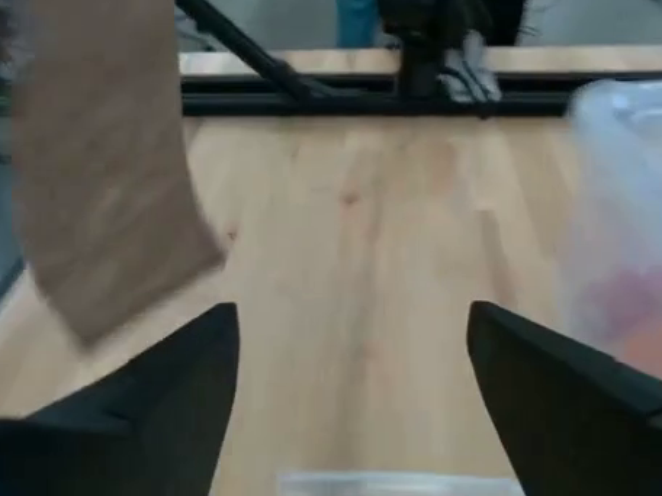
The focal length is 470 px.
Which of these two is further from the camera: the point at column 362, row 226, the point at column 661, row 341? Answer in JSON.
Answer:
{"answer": "point at column 362, row 226"}
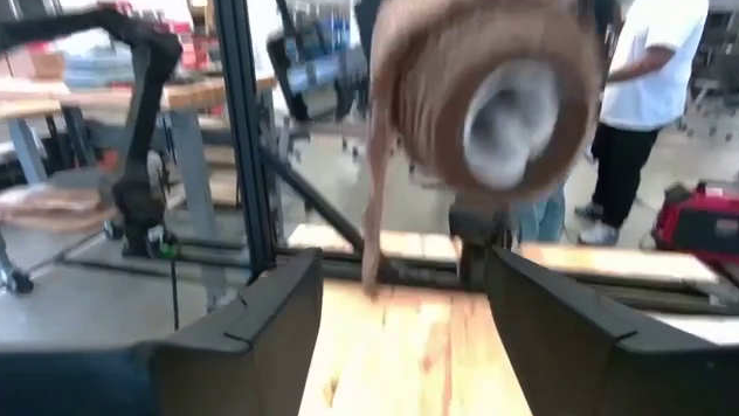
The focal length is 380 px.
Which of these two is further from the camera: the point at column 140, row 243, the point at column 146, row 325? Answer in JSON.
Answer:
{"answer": "point at column 146, row 325"}
